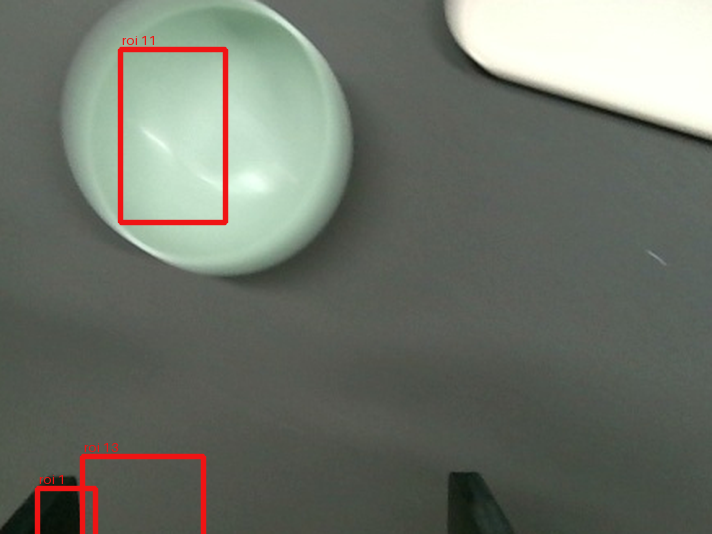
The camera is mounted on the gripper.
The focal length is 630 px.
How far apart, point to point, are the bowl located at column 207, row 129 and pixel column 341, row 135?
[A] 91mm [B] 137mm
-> [A] 91mm
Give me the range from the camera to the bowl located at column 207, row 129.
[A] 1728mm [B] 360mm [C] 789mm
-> [B] 360mm
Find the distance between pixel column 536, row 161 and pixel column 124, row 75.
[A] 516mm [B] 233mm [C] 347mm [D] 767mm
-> [B] 233mm
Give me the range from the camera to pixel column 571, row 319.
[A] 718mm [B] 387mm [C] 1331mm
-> [B] 387mm
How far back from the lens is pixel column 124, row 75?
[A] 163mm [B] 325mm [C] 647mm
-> [B] 325mm
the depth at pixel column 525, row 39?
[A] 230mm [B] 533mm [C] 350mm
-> [C] 350mm
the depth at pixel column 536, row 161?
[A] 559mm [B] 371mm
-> [B] 371mm
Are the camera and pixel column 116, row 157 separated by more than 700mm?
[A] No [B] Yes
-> [A] No
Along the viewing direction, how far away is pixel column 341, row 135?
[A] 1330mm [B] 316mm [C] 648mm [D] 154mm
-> [B] 316mm
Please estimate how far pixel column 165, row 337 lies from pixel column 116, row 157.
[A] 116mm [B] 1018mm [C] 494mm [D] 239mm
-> [A] 116mm
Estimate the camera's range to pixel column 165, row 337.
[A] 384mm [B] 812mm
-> [A] 384mm
